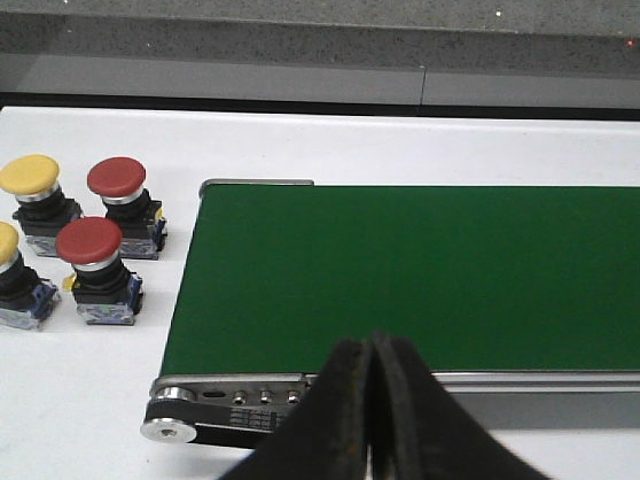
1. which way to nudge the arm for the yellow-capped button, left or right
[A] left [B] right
A
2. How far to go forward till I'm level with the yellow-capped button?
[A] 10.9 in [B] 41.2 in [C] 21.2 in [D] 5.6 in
A
